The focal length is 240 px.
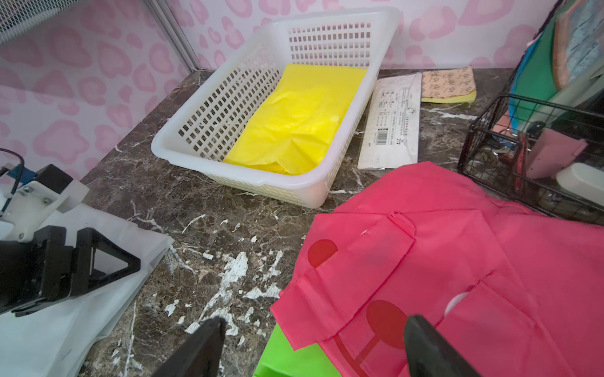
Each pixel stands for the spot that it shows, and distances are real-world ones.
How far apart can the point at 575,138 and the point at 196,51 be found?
83.3 cm

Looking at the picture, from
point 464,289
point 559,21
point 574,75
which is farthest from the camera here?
point 574,75

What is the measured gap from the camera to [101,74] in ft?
1.895

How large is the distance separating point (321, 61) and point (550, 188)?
15.81 inches

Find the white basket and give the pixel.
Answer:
(267, 184)

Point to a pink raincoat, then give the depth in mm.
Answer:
(484, 259), 209 mm

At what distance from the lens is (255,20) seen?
570mm

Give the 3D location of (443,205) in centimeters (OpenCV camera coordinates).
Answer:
(15.7, 1.8, 25.4)

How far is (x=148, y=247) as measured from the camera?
1.061ft

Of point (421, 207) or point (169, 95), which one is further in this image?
point (169, 95)

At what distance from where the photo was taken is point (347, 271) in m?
0.236

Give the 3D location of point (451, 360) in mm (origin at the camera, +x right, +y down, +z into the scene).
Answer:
(42, 45, 63)

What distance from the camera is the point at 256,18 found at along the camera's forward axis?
0.565 m

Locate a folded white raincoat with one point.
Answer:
(47, 332)

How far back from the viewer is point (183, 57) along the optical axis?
725mm

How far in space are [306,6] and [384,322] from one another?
0.553m

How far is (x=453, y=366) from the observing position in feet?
0.204

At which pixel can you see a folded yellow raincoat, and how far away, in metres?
[300, 120], 0.378 metres

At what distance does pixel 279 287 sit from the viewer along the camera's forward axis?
0.907 feet

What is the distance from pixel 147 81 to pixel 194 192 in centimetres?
44.1

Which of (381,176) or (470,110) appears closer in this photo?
(381,176)
